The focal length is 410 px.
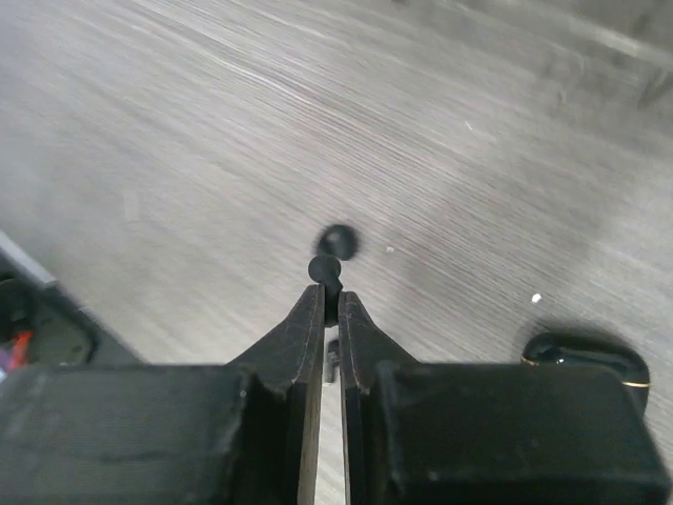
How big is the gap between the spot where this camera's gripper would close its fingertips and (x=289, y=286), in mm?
116

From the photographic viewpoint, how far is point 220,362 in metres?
0.286

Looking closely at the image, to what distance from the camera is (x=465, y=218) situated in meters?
0.220

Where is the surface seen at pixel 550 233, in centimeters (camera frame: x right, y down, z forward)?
(10.7, -1.0, 20.5)

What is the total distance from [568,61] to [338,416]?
0.232 metres

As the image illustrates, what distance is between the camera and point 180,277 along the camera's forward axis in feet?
0.963

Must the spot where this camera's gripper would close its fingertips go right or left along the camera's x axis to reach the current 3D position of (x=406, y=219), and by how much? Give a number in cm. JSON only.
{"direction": "right", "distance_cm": 4.1}

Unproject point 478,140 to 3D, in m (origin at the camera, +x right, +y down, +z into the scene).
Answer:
(0.074, -0.058, 0.215)

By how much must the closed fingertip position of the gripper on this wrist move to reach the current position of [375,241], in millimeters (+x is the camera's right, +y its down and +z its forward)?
(25, -24, 90)

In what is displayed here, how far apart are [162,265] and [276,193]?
108mm

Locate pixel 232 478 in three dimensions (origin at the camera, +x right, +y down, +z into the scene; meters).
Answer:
(-0.010, 0.022, 0.040)

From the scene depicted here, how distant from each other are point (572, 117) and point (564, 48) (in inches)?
1.31

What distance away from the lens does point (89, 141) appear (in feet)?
1.039

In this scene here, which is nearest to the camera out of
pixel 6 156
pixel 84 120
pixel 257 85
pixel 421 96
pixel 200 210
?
pixel 421 96

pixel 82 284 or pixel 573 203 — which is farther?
pixel 82 284

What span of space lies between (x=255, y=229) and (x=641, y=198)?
0.211m

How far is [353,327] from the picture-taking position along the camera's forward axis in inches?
4.08

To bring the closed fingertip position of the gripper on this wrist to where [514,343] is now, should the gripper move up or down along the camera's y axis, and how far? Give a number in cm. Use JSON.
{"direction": "down", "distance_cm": 3.0}

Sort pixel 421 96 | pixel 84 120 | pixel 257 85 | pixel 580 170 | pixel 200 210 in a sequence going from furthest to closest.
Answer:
pixel 84 120, pixel 200 210, pixel 257 85, pixel 421 96, pixel 580 170

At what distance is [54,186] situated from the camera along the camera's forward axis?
1.101 ft

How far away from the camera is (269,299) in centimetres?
26.8

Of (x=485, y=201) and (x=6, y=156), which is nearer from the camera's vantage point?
(x=485, y=201)

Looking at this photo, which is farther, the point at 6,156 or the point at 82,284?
the point at 6,156

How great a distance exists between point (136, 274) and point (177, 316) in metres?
0.048

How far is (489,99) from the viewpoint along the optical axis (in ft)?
0.693

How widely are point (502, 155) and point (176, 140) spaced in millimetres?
213

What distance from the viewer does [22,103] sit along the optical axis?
343 mm
